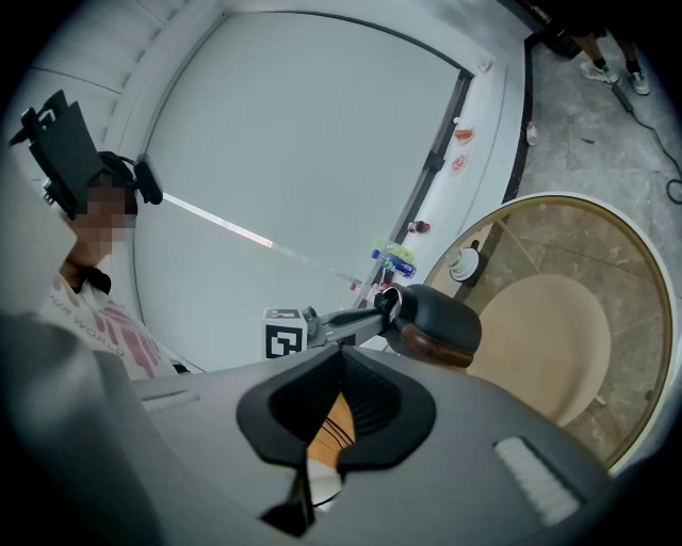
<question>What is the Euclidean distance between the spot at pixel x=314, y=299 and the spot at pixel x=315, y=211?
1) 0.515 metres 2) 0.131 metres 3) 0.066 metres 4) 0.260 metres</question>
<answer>1</answer>
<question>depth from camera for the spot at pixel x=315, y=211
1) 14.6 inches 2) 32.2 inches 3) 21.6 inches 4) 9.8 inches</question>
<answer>2</answer>
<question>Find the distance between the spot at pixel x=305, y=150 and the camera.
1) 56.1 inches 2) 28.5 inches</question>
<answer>2</answer>
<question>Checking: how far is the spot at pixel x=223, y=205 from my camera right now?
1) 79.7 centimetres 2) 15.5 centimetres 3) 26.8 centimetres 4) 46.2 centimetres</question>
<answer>1</answer>
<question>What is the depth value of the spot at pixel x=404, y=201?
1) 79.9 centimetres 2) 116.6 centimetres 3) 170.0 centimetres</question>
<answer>1</answer>
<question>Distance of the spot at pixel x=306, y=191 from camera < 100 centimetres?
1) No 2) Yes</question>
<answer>2</answer>
